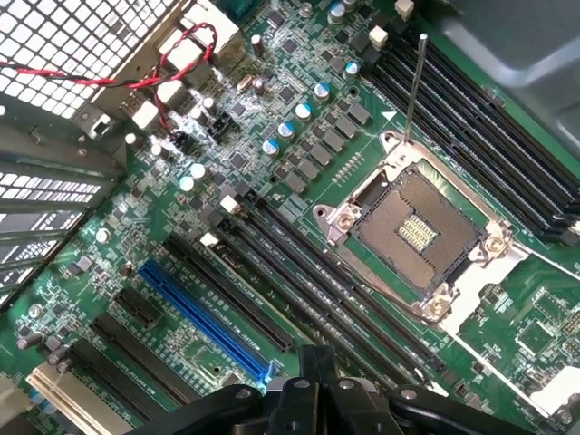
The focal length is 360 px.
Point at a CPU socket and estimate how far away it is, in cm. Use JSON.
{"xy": [421, 227], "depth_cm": 20.1}
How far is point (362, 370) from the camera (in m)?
0.201
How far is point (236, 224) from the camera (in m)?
0.200
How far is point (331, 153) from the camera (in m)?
0.200
